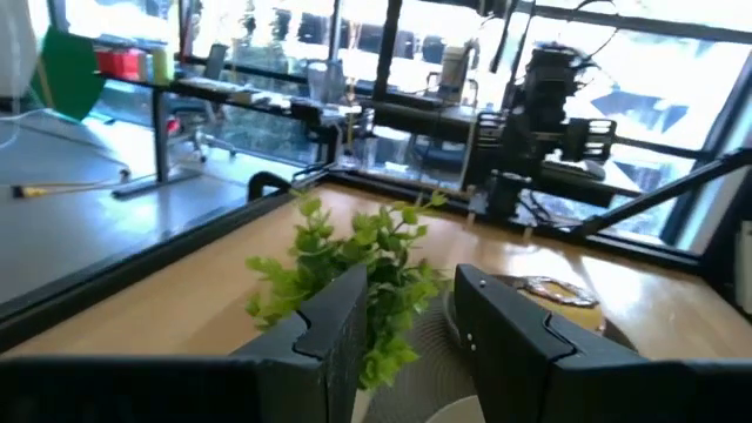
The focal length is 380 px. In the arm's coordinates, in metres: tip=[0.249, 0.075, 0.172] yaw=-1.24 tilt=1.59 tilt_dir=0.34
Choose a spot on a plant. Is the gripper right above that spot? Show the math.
Plant: pixel (405, 282)
Spot straight below the gripper: below the picture
Error right in the picture ≈ 0.016 m
Error up in the picture ≈ 0.107 m
Picture right, in the arm's axes = (cos(yaw), sin(yaw)) = (cos(-1.24), sin(-1.24)) = (0.325, -0.946)
Picture up, in the arm's axes = (-sin(yaw), cos(yaw)) = (0.946, 0.325)
Move = error right · picture right + error up · picture up = 0.016 · (0.325, -0.946) + 0.107 · (0.946, 0.325) = (0.106, 0.020) m
New position = tip + move = (0.249, 0.075) + (0.106, 0.020) = (0.355, 0.095) m
Distance to move = √(0.106² + 0.020²) = 0.108 m
Lined up (within 0.02 m)? 0.108 ≥ 0.02, so no
